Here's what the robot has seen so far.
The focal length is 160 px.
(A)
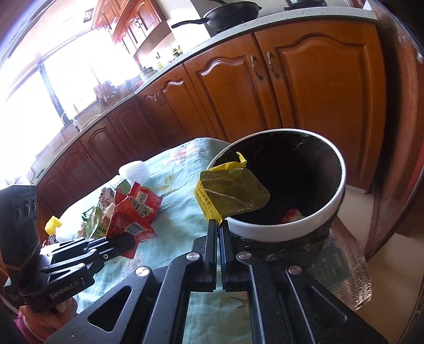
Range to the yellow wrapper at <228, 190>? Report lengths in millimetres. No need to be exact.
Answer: 129 millimeters
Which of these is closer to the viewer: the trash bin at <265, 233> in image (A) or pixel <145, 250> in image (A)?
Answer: the trash bin at <265, 233> in image (A)
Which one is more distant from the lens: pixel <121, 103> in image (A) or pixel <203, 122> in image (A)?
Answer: pixel <121, 103> in image (A)
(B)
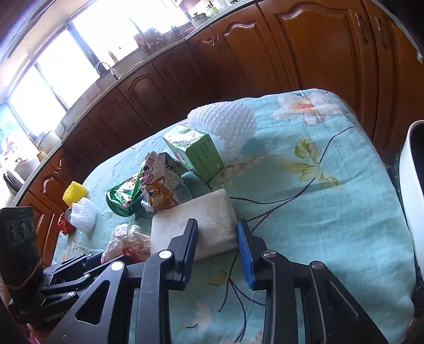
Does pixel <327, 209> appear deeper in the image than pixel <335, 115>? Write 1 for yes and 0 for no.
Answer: 0
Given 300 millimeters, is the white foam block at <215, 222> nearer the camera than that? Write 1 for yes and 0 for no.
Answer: 1
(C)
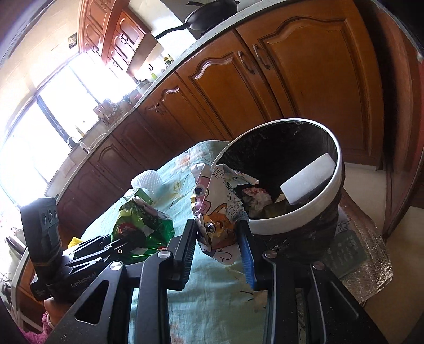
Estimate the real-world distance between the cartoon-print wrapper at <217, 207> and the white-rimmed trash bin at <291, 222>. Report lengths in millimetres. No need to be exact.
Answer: 85 millimeters
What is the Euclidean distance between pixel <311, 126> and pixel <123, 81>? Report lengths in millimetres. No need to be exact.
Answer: 2404 millimeters
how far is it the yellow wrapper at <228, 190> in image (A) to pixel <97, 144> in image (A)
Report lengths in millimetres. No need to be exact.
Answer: 1639 millimeters
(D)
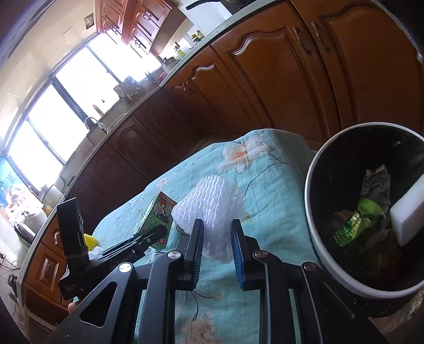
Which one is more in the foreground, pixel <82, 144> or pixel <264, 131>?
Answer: pixel <264, 131>
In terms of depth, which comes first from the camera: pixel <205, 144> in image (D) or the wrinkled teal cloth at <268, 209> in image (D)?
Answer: the wrinkled teal cloth at <268, 209> in image (D)
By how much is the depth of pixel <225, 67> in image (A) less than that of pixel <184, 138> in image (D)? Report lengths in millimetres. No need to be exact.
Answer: 963 millimeters
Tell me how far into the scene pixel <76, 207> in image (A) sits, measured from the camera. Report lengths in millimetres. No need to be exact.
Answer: 526 millimeters
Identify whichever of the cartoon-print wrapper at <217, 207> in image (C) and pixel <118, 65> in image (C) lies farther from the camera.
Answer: pixel <118, 65> in image (C)
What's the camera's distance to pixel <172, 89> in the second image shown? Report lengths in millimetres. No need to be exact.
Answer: 1231 millimeters
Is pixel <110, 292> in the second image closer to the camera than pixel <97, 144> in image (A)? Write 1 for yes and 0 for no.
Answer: 1
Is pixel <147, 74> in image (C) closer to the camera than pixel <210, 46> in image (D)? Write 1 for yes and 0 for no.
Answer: 0
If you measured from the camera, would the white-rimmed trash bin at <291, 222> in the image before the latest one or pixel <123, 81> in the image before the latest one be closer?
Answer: the white-rimmed trash bin at <291, 222> in the image before the latest one
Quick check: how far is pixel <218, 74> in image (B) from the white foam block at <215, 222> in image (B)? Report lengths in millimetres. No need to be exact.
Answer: 1309 millimeters
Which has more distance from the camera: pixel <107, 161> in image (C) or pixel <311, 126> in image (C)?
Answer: pixel <107, 161> in image (C)
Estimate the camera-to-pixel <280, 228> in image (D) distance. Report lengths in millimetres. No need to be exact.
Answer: 159 millimeters
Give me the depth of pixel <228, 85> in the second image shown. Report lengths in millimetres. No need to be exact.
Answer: 1125 millimeters
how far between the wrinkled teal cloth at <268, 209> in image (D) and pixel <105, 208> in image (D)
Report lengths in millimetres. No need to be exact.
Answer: 1692 millimeters
